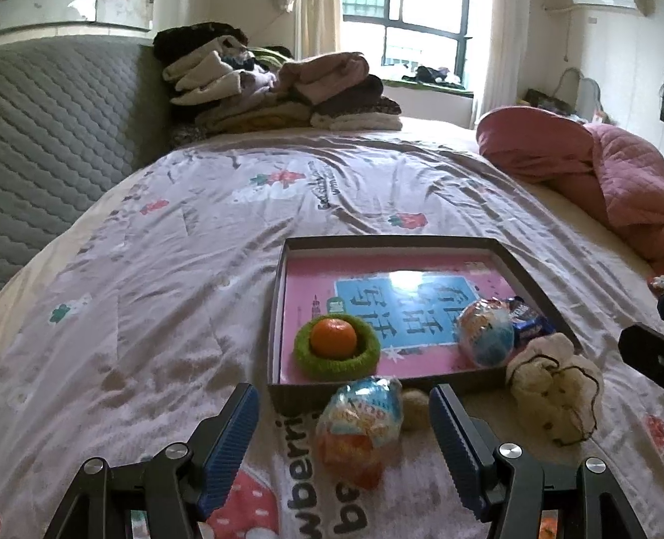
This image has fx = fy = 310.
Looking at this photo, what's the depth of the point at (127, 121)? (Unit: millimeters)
approximately 817 mm
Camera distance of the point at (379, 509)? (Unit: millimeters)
approximately 158 mm
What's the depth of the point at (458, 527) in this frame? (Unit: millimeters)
approximately 142 mm
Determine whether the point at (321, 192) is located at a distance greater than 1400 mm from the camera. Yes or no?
no
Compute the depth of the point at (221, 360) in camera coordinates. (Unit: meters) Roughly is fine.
approximately 0.27 m
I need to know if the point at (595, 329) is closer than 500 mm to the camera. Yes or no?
yes
